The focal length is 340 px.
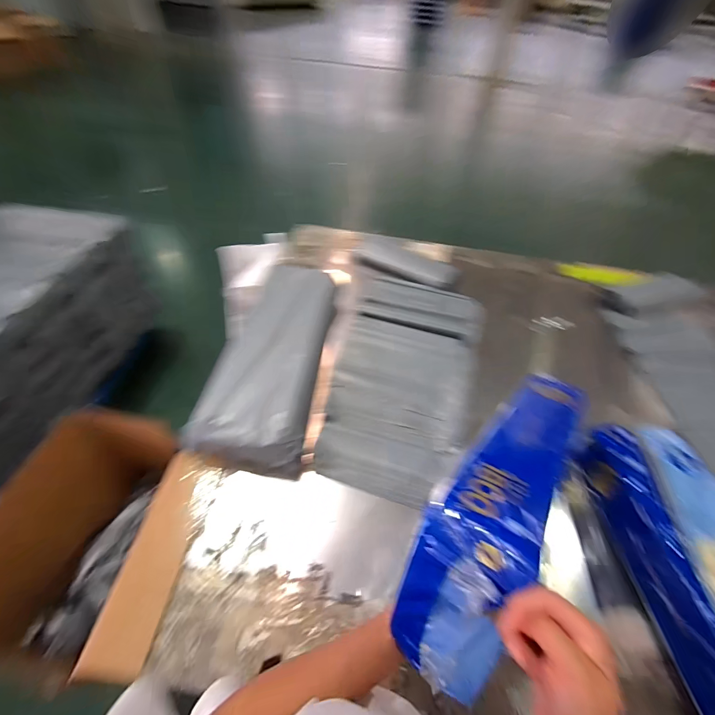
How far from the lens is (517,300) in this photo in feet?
4.959

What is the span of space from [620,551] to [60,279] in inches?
77.09

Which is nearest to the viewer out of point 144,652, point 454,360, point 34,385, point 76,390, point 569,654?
point 569,654

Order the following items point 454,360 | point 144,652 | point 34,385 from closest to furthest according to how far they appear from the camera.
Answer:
point 144,652
point 454,360
point 34,385

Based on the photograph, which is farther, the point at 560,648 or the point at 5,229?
the point at 5,229

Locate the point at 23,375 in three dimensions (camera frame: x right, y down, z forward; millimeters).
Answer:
(-1201, 64, 1212)

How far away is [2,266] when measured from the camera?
125.9 centimetres

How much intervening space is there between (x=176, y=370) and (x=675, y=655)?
2.155 meters

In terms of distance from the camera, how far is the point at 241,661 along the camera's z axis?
55.5 centimetres

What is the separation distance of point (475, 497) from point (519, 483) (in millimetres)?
71

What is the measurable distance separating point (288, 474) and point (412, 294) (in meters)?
0.803

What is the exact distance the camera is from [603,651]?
0.793 ft

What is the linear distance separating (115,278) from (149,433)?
1127mm

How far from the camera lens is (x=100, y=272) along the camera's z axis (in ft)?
4.957

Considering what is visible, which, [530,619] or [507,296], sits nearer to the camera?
[530,619]

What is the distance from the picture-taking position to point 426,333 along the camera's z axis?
1.055 m

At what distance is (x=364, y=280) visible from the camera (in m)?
1.309

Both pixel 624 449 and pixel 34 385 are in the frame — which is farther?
pixel 34 385

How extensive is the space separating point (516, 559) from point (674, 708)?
0.633m

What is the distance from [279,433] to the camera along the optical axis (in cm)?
70.7

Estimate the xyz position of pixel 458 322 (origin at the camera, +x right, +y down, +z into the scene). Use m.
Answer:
(0.320, -0.112, 1.067)

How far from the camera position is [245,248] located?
137.3cm

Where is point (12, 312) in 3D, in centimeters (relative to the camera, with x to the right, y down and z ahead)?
(-119.6, -15.5, 116.8)
